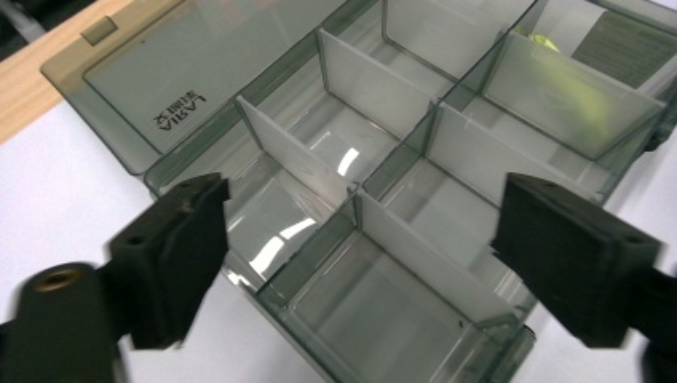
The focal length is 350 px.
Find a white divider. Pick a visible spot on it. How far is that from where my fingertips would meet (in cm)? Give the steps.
Where the fingertips would meet: pixel (369, 197), depth ≈ 11.2 cm
White divider: pixel (441, 272), depth ≈ 12.3 cm
Forward = object depth - fingertip depth = 12.3 - 11.2 = 1.1 cm
Right of the fingertips ≈ 2.6 cm
Down from the fingertips ≈ 2.6 cm
Straight-line distance = √(forward² + right² + down²) = √(1.1² + 2.6² + 2.6²) = 3.8 cm
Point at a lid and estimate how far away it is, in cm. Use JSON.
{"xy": [154, 67], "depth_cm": 21.1}
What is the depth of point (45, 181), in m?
0.185
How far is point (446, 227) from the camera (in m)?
0.156
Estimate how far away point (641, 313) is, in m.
0.063
